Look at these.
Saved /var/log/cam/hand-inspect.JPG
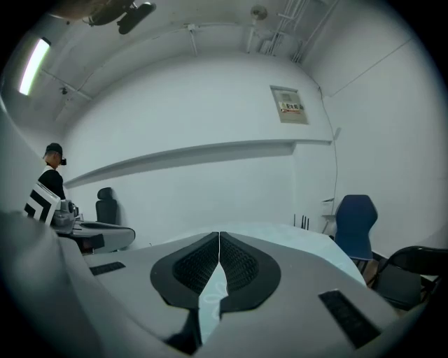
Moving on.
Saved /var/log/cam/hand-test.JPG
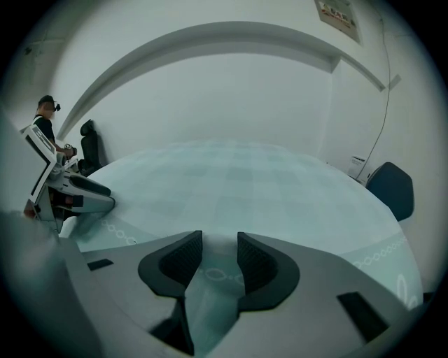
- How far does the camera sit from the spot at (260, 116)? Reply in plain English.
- 0.653 metres from the camera.
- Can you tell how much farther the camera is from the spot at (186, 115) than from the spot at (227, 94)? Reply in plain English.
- The spot at (186, 115) is farther by 0.100 metres.
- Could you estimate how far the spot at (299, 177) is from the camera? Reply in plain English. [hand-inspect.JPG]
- The spot at (299, 177) sits about 1.071 metres away.
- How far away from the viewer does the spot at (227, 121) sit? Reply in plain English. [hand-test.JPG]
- Roughly 0.700 metres.
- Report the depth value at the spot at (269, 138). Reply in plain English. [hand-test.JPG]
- I'd say 0.728 metres.
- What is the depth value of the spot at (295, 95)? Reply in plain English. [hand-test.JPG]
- Its depth is about 0.530 metres.
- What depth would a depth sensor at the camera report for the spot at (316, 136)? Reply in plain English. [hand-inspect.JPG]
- Roughly 0.974 metres.
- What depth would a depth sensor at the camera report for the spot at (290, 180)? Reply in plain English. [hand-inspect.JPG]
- The depth is 1.130 metres.
